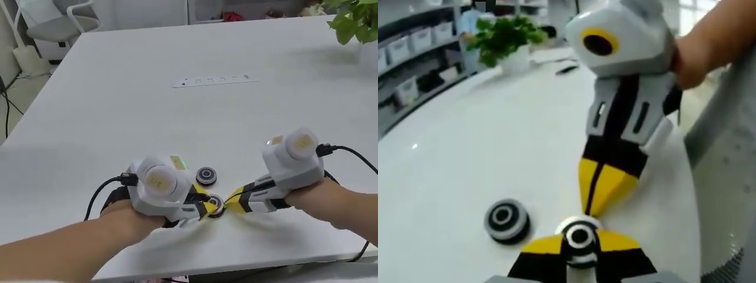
<question>Need depth of the point at 549,175 from the camera. Tell me briefly.</question>
<answer>About 0.203 m from the camera.</answer>
<question>Which has the larger distance to the camera, the point at 727,146 or the small metal wheel located at 580,236? Tell me briefly.</question>
<answer>The point at 727,146 is the farther one.</answer>
<question>What's the depth of the point at 472,101 in this frame? Tell me briefly.</question>
<answer>The camera is 0.549 m from the point at 472,101.</answer>
<question>Is the point at 513,272 more than 0.029 m from where the picture was taken? Answer yes or no.</question>
<answer>Yes.</answer>
<question>whether the point at 716,212 is farther from the viewer than the point at 651,215
Answer yes or no.</question>
<answer>Yes.</answer>
<question>Report the depth value at the point at 535,168. Tell me briefly.</question>
<answer>Close to 0.216 m.</answer>
